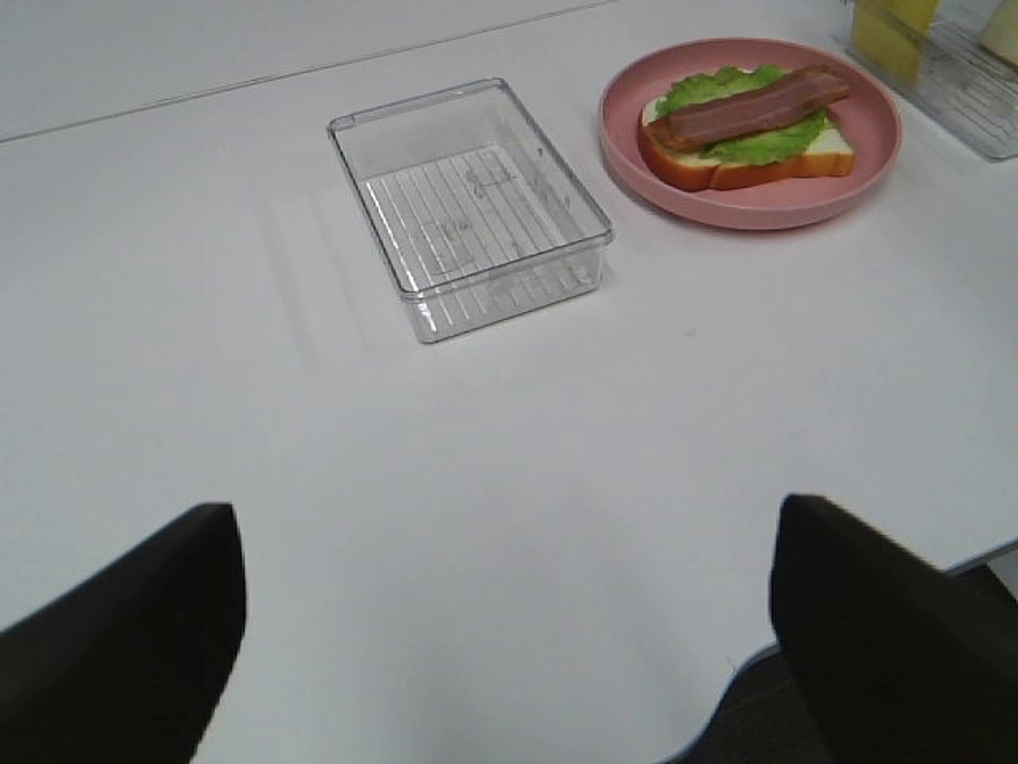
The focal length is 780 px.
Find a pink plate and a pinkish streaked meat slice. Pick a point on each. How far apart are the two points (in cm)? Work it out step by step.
Pink plate: pixel (867, 118), depth ≈ 56.9 cm
Pinkish streaked meat slice: pixel (772, 107), depth ≈ 55.6 cm
Gap in the image plane ≈ 7.3 cm
Depth gap = 56.9 - 55.6 = 1.3 cm
Total distance = √(gap in the image plane² + depth gap²) = √(7.3² + 1.3²) = 7.4 cm
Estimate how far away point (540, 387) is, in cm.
45.0
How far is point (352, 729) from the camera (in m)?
0.335
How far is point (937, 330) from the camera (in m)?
0.465
